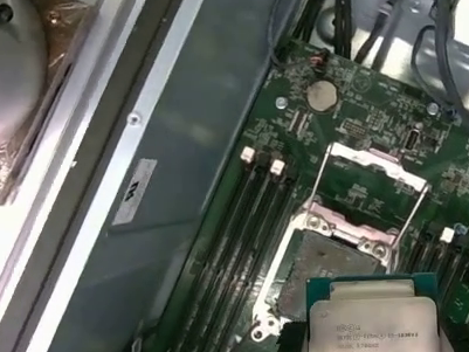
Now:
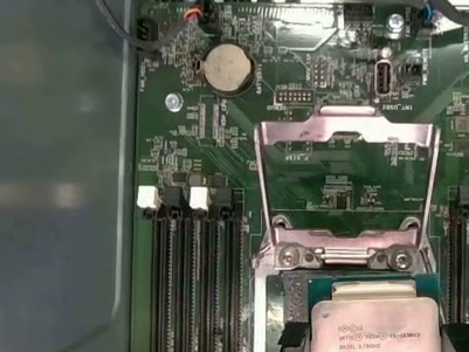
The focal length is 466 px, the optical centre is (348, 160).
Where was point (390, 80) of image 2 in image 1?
[415, 142]
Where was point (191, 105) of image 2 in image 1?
[290, 108]
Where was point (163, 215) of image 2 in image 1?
[250, 168]
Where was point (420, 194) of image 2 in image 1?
[404, 217]
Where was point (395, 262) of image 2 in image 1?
[375, 251]
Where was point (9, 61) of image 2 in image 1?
[227, 66]
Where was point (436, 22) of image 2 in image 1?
[456, 119]
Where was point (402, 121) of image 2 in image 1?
[412, 171]
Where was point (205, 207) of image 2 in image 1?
[278, 173]
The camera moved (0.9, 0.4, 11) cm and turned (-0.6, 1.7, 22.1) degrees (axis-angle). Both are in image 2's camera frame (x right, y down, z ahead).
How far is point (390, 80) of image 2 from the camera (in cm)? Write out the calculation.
Match in image 1: (415, 142)
Lens distortion: small
Corrected for the turn = (415, 142) rotated by (0.6, -1.7, -22.1) degrees = (389, 116)
Disparity in y = 116 − 80 = 36 px
Pixels from centre = 116 − 160 = -44 px
Depth = (focal length × move down − pixels from centre × move ahead) ÷ disparity = (466 × 0.4 − (-44) × 11) ÷ 36 = (186.4 − (-484)) ÷ 36 = 670.4 ÷ 36 = 18.6 cm
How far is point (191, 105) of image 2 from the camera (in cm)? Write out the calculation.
Match in image 1: (290, 108)
Lens distortion: small
Corrected for the turn = (290, 108) rotated by (0.6, -1.7, -22.1) degrees = (260, 131)
Disparity in x = 260 − 191 = 69 px
Pixels from centre = 260 − 348 = -88 px
Depth = (focal length × move right − pixels from centre × move ahead) ÷ disparity = (466 × 0.9 − (-88) × 11) ÷ 69 = (419.4 − (-968)) ÷ 69 = 1387.4 ÷ 69 = 20.1 cm
